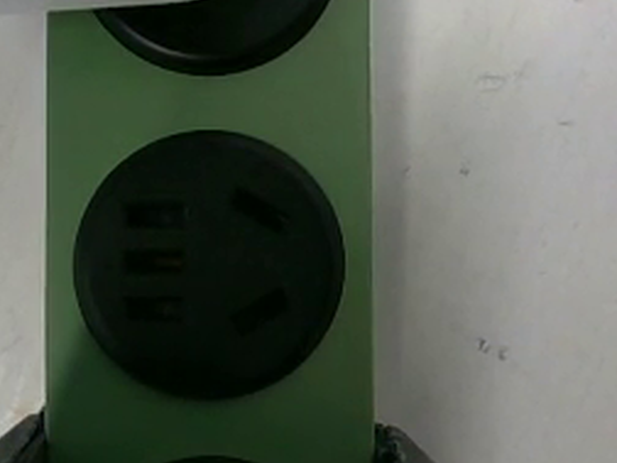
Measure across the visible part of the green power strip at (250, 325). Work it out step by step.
Real span ~ 4.5 cm
Endpoints: (47, 327), (370, 325)
Span in the image = sqrt((370 - 47)**2 + (327 - 325)**2) = 323 px
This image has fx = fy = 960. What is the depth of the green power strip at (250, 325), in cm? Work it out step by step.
Distance from the camera = focal length * real span / span in the image = 960 * 4.5 / 323 = 13.4 cm
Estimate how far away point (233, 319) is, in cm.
12.9
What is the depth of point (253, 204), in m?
0.130
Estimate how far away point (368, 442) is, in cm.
13.1
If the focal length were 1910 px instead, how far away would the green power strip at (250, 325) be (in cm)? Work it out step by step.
Distance from the camera = focal length * real span / span in the image = 1910 * 4.5 / 323 = 26.6 cm
